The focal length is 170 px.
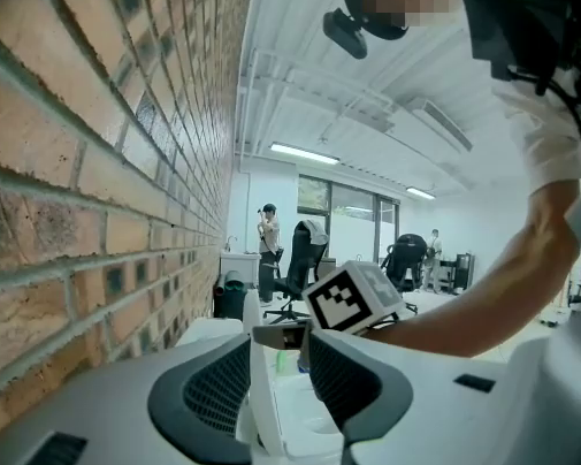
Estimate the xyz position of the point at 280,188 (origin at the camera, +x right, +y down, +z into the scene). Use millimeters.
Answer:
(-214, -944, 3639)

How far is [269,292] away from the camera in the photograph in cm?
248.9

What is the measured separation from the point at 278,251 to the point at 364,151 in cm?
258.2

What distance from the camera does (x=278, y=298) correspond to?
2.715 meters

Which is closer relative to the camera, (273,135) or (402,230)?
(273,135)

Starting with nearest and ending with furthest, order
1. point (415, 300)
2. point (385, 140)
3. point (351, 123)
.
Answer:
point (351, 123) < point (385, 140) < point (415, 300)

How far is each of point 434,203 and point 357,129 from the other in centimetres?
348.1

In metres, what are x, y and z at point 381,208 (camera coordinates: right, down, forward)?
(2.564, -0.690, 4.641)

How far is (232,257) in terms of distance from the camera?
2078mm

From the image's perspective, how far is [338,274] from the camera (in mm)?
170

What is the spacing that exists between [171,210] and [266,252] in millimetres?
2220

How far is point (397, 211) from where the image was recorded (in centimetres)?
486.2

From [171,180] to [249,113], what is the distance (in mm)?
2607

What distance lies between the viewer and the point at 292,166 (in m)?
3.791

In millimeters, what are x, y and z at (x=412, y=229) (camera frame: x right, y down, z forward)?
(3531, -131, 4513)

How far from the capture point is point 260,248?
2.588 meters

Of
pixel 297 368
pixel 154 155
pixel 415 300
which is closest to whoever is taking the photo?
pixel 154 155

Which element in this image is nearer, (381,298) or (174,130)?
(381,298)

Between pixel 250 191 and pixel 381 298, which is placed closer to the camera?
pixel 381 298

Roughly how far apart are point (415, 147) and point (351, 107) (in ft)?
4.173

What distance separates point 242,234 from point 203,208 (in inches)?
101.15

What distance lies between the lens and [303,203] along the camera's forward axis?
396.5cm

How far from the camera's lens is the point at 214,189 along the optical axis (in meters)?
1.070
